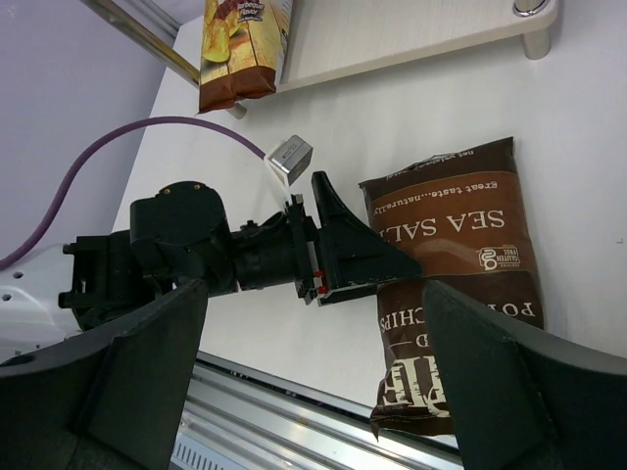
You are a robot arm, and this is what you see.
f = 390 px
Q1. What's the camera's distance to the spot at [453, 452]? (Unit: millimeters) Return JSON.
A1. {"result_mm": 340}

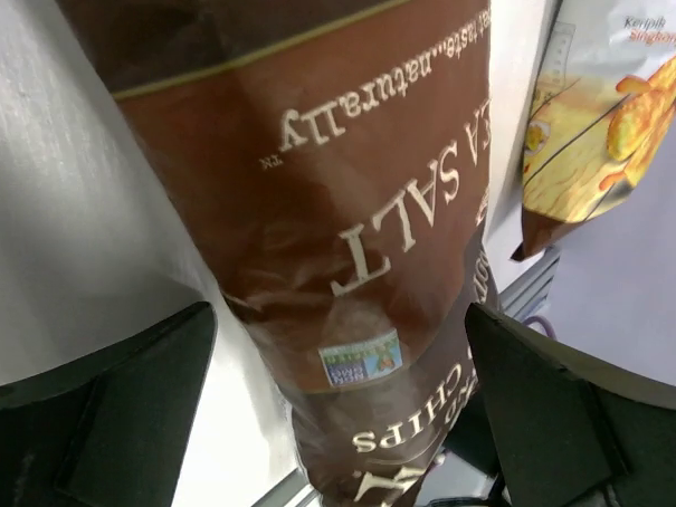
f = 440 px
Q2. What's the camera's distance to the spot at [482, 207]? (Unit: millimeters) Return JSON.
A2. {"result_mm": 176}

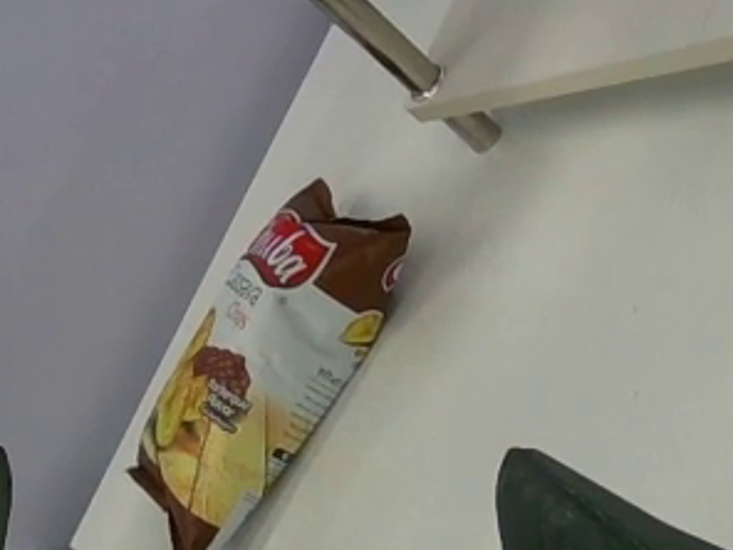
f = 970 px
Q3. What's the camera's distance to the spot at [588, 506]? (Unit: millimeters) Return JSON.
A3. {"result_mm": 115}

